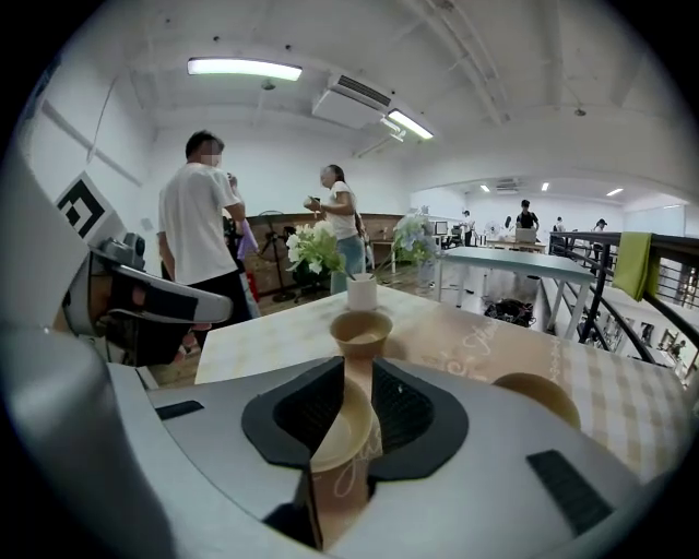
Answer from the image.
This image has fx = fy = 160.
Q1. So how far away from us is point column 340, row 295 in this picture (meters)? Format: JSON
A1. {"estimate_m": 0.57}

Q2. camera to point column 423, row 176 distance pls
Answer in meters. Format: JSON
A2. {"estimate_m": 3.72}

Q3. Which is nearer in depth, point column 383, row 236 or point column 331, row 127? Format: JSON
A3. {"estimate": "point column 331, row 127"}

